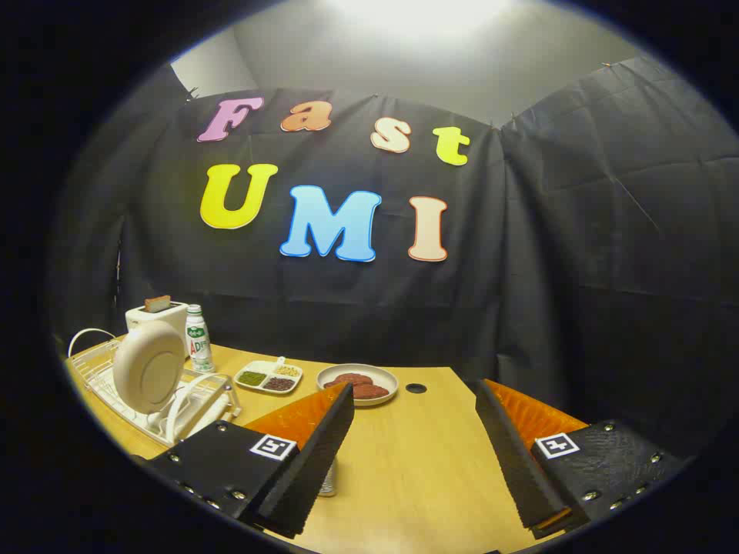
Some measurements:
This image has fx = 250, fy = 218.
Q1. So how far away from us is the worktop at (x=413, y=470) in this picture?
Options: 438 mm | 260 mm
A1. 260 mm

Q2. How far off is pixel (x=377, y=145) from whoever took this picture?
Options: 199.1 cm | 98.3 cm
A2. 98.3 cm

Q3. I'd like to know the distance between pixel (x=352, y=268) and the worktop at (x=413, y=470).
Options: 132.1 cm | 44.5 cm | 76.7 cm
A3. 76.7 cm

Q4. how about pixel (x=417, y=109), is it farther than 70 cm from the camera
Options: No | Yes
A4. Yes

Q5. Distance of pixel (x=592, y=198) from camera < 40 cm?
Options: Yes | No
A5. No

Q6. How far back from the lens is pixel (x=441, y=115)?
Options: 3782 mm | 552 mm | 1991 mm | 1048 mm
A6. 1048 mm

